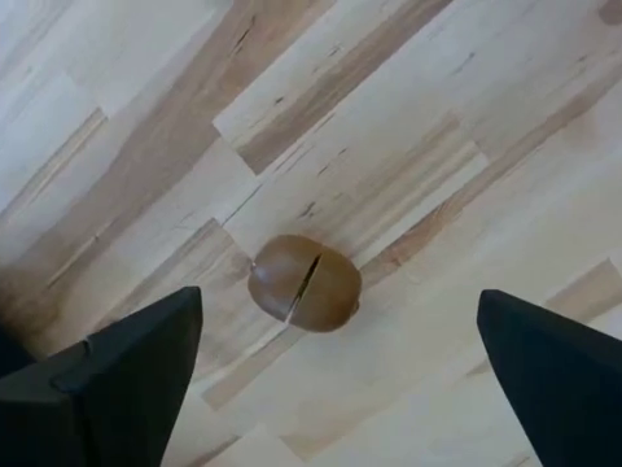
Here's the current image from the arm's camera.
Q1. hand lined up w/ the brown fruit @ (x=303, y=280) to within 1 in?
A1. no

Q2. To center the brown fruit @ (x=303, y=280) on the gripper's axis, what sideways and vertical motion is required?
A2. 0.3 in to the left and 1.9 in down

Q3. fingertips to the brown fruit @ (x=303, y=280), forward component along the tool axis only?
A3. 4.6 in

